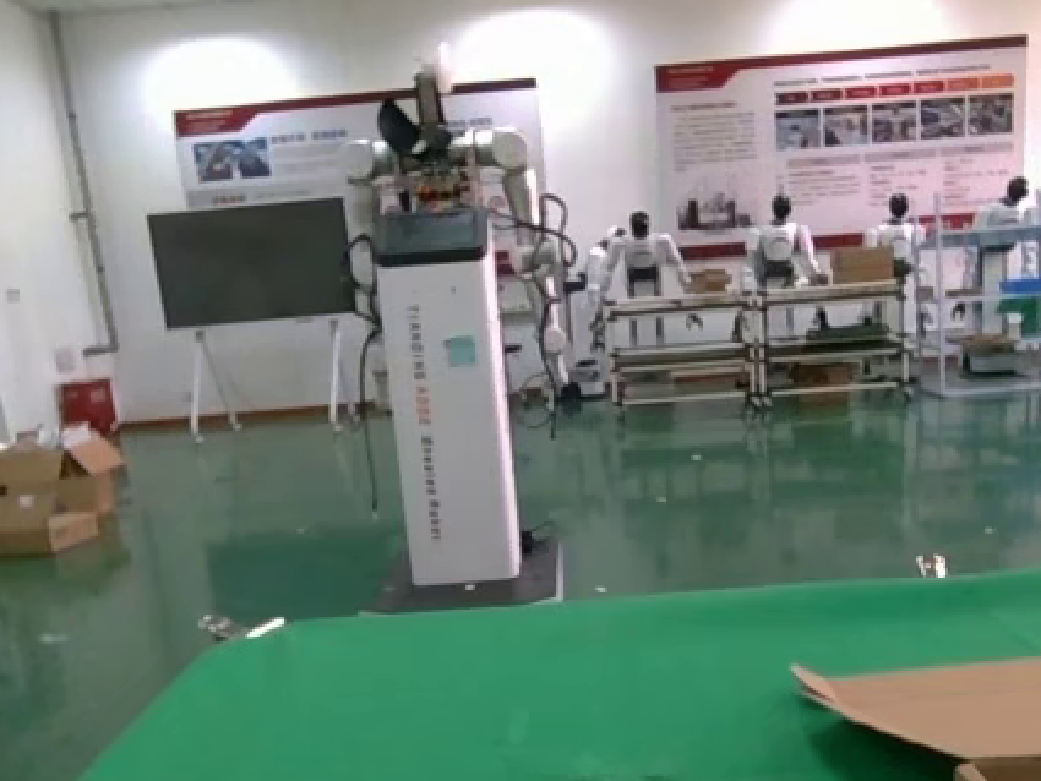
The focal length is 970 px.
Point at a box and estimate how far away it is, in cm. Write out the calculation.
Position in the image: (853, 268)
Opposite edges: (831, 266), (892, 266)
Size in pixels = 892 - 831 = 61 px
Physical size ≈ 37.0 cm
Depth = focal length × physical size / size in pixels = 970 × 37.0 / 61 = 588.4 cm
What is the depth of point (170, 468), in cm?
553.1
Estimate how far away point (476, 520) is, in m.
2.976
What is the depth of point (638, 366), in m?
5.928
